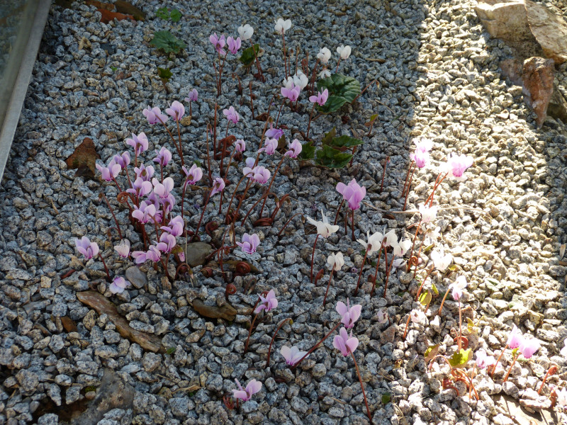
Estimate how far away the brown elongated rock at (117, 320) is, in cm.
90.5
